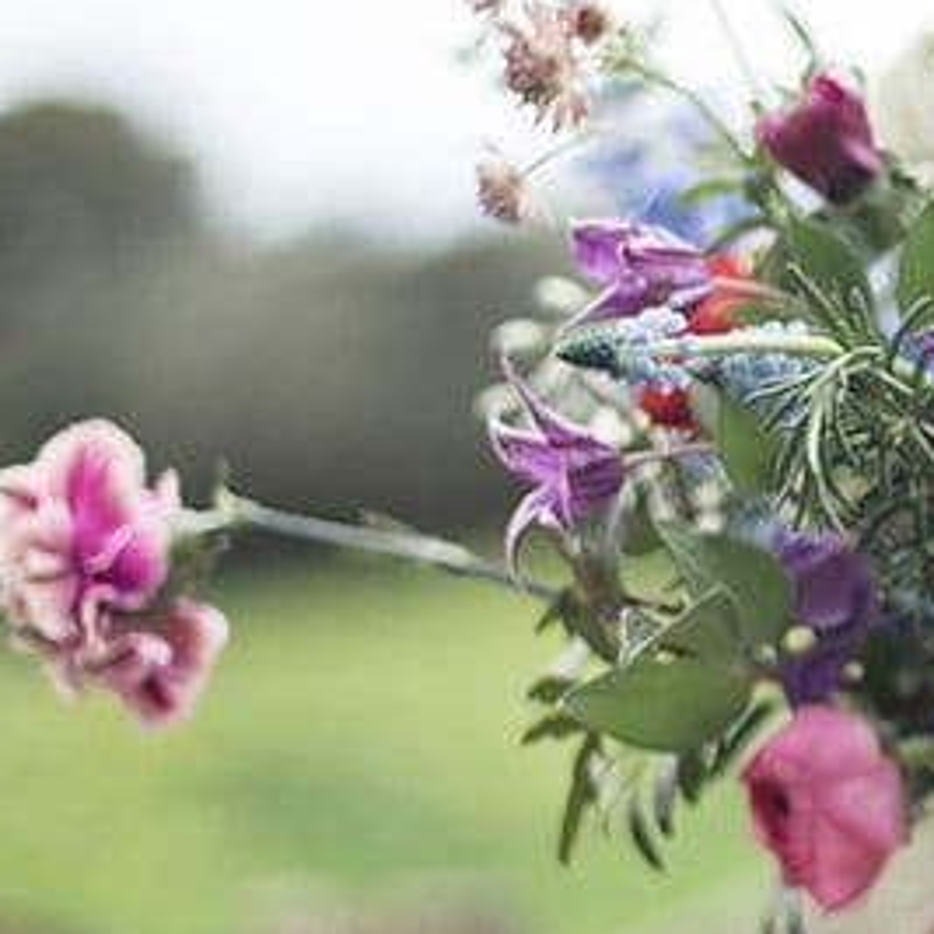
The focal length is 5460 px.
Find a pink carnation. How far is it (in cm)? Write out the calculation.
Location: (99, 571)
Edge pixels: (43, 442), (162, 718)
Span in the image = √((162 - 43)² + (718 - 442)²) = 301 px
Actual span ≈ 7.0 cm
Distance from the camera = focal length × actual span / span in the image = 5460 × 7.0 / 301 = 127.0 cm
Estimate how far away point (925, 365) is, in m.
1.25
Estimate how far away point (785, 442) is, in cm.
122.1
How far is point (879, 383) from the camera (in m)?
1.23
